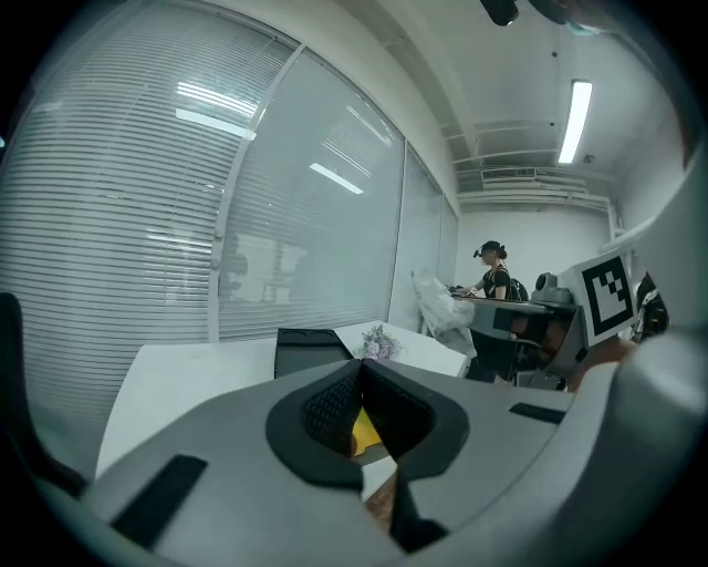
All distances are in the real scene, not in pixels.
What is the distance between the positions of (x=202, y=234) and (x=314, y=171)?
1.728ft

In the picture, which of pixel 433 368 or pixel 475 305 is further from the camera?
pixel 433 368

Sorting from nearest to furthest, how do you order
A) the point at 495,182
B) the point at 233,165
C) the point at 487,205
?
the point at 233,165 → the point at 495,182 → the point at 487,205

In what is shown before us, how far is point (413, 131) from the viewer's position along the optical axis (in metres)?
1.23

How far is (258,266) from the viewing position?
0.57 metres

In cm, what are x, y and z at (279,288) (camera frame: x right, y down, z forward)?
(-30.6, 2.6, 63.5)

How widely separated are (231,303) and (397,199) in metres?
1.20

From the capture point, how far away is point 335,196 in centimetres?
77.0

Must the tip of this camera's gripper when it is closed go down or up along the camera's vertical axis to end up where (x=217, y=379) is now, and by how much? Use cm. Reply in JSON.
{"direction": "down", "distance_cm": 18.5}

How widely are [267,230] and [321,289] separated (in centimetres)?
35.5

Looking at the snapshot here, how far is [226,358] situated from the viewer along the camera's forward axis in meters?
0.40

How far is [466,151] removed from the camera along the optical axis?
6.734 ft

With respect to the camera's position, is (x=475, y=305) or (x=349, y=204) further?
(x=349, y=204)

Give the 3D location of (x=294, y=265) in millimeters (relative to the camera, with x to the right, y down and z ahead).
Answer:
(-254, -70, 673)

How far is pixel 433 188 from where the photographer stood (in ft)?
5.47

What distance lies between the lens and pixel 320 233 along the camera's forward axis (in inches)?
29.09

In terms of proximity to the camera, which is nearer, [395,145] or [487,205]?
[395,145]

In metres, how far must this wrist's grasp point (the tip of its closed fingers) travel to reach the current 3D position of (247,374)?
0.43

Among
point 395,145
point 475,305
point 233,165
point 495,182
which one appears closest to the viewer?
point 475,305

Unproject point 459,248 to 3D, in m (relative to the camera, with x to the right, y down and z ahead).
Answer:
(1.861, -0.599, 2.682)

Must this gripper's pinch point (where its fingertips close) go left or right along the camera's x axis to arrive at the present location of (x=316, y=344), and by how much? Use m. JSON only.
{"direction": "left", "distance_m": 0.124}

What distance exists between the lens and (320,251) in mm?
754

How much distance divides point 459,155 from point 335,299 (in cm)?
325.1

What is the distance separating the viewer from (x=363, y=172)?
0.88 meters

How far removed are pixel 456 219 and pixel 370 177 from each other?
2.37 metres

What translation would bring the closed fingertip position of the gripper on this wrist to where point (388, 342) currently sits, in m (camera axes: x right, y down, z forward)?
(0.109, 0.161, 0.454)

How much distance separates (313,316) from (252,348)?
0.32m
